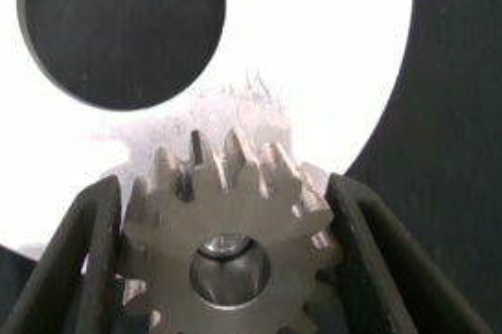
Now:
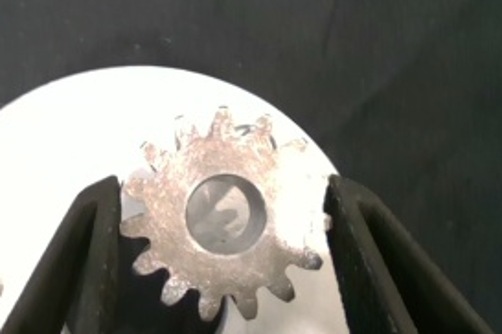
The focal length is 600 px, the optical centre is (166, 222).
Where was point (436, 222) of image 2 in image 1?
out of view
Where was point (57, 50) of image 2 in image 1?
out of view
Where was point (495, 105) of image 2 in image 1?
out of view
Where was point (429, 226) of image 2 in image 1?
out of view
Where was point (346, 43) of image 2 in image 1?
out of view
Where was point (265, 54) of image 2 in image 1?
out of view
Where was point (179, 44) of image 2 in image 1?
out of view
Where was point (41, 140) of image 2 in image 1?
out of view
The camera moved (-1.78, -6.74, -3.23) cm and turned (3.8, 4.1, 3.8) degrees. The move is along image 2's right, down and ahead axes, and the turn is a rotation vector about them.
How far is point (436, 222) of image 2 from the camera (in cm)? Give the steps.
In image 1: out of view, so can't triangulate
Estimated depth ~ 18.1 cm
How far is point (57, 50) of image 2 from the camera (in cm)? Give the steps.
In image 1: out of view, so can't triangulate
Estimated depth ~ 17.1 cm
